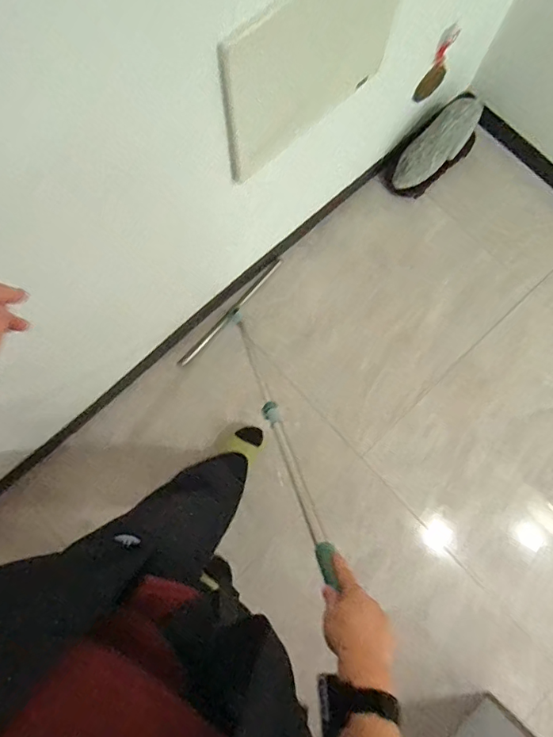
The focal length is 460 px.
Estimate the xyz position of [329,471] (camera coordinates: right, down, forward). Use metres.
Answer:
(0.160, 0.309, 1.372)

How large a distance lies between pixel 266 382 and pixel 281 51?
2.880ft

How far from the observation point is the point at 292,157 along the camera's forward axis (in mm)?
1211

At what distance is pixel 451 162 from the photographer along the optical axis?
1.555 m

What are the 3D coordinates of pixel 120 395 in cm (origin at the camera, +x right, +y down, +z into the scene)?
(-47.2, 8.3, 139.1)

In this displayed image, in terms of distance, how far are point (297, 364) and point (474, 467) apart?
1.995 ft

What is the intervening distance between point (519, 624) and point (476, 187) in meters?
1.342

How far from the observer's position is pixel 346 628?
508 mm

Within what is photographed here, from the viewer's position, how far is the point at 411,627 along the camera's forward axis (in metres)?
1.284

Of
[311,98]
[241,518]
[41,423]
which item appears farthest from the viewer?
[241,518]

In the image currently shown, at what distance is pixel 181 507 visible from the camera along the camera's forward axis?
0.953 meters

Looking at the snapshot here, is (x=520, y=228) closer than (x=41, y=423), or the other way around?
(x=41, y=423)

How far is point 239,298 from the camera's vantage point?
1.449 metres

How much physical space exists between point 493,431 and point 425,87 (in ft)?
3.307

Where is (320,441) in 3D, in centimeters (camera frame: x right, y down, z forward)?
(13.4, 22.3, 139.5)

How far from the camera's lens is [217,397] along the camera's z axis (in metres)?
1.423

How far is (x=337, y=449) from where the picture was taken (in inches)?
54.59

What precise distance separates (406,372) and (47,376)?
989 millimetres

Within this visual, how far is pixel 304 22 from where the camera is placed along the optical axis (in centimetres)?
74.6

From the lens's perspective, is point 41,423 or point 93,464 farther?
point 93,464

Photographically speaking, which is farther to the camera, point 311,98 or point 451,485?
point 451,485

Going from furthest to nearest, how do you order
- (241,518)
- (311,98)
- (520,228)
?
(520,228), (241,518), (311,98)

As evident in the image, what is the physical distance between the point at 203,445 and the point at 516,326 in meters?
1.042
